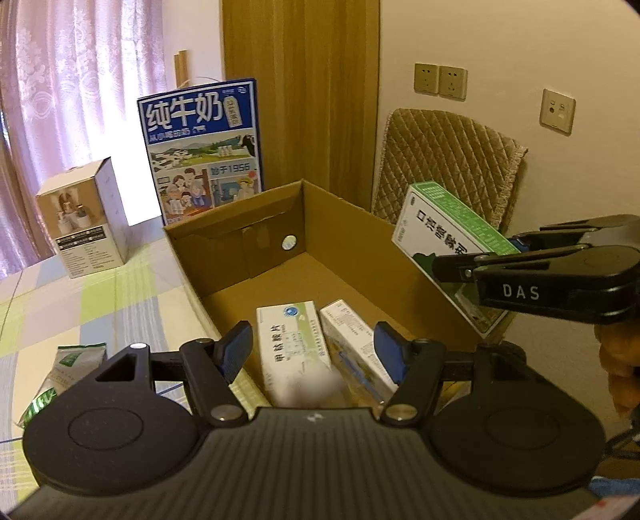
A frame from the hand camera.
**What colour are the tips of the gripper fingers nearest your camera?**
Dark blue

**Which of the checked tablecloth at (112, 304) and the blue milk carton at (204, 148) is the camera farther from?**
The blue milk carton, I'd say.

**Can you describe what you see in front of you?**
An open brown cardboard box with white product boxes inside sits by a checked tablecloth, with a blue panel bearing Chinese writing behind it and another gripper holding a green and white box on the right.

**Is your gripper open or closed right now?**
Your gripper is open, with its two fingers apart.

